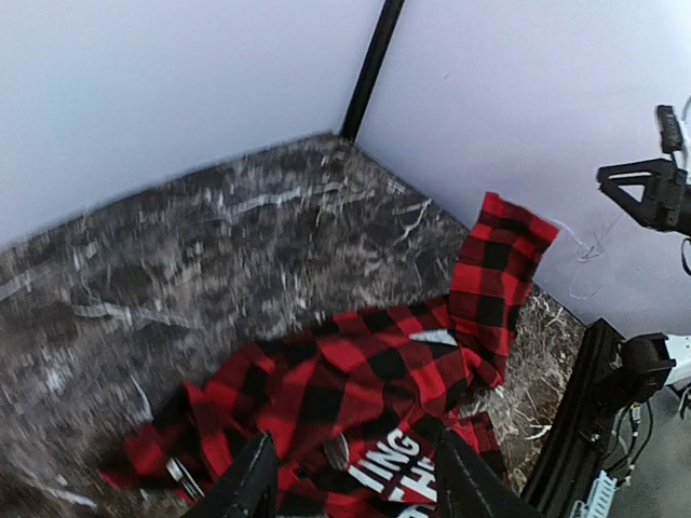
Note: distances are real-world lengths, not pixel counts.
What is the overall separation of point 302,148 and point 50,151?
1.591ft

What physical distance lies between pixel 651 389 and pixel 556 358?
0.176 meters

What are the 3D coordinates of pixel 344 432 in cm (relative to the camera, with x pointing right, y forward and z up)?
(0.5, 30.6, -15.6)

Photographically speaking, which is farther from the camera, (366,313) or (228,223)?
(228,223)

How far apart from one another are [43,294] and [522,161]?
804 mm

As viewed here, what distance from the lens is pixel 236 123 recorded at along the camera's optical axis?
0.615 meters

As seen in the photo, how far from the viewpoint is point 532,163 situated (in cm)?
61.9

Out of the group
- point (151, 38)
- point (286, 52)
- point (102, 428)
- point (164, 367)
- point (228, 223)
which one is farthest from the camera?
point (286, 52)

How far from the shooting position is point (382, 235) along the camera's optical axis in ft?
2.010

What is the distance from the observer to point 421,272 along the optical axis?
1.897ft

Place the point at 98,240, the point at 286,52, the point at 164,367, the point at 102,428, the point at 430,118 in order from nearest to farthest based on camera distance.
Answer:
the point at 102,428 → the point at 164,367 → the point at 98,240 → the point at 286,52 → the point at 430,118

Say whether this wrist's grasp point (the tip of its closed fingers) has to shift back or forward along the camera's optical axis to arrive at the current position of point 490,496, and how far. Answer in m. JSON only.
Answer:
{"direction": "back", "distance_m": 0.030}

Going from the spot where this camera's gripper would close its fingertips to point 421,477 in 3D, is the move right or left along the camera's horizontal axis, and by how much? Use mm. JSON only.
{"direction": "right", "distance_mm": 71}

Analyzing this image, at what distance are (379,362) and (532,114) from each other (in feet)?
1.719

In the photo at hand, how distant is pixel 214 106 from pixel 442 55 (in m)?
0.451

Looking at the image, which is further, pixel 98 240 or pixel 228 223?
pixel 228 223

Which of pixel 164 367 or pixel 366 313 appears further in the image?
pixel 366 313

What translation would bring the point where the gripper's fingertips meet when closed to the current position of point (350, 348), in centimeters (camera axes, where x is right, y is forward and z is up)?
(0.9, 29.8, -4.3)

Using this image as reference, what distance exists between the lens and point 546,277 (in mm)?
686

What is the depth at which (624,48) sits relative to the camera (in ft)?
1.350

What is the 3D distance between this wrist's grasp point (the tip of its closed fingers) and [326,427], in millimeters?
232

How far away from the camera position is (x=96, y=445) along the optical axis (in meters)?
0.280

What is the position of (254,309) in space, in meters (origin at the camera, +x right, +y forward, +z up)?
(-0.106, 0.450, -0.064)

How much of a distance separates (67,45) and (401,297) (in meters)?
0.564

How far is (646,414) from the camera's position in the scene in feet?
1.523

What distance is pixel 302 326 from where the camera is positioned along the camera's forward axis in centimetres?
45.2

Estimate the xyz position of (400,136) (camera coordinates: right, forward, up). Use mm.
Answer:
(136, 802, 273)
